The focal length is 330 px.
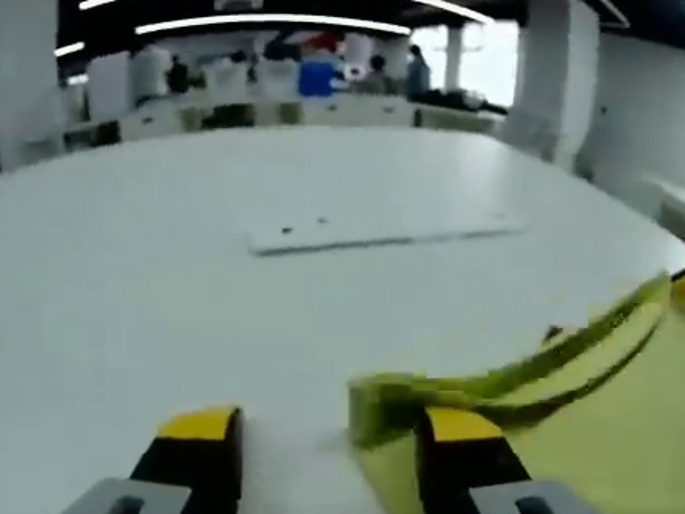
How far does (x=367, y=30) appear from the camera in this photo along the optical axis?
5179mm

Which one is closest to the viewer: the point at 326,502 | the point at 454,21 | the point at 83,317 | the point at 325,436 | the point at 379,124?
the point at 326,502

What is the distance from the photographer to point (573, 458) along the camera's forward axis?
99 mm

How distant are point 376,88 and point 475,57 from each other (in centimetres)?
227.3

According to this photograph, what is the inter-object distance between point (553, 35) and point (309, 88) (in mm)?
3248

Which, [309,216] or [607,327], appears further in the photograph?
[309,216]

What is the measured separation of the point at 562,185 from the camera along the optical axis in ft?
1.725

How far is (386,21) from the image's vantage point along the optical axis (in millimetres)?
5034

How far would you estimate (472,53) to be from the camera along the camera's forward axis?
14.872ft

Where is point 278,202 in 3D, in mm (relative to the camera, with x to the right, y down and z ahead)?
(-64, -56, 329)

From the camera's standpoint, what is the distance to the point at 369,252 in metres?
0.253

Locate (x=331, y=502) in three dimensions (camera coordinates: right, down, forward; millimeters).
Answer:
(-3, 87, 95)

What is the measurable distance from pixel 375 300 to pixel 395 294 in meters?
0.016

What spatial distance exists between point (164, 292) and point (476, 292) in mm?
209

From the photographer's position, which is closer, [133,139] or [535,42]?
[133,139]

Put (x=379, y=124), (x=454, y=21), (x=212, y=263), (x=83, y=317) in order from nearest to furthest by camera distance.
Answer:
(x=83, y=317) → (x=212, y=263) → (x=379, y=124) → (x=454, y=21)

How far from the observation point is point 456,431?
86mm

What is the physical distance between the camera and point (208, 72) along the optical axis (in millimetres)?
1747

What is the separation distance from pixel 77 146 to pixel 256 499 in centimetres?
254.6

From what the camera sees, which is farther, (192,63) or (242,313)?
(192,63)

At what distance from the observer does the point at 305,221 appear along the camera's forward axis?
0.956ft

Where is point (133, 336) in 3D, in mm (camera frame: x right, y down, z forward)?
(-117, 44, 156)

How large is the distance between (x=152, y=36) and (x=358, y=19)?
371.9cm
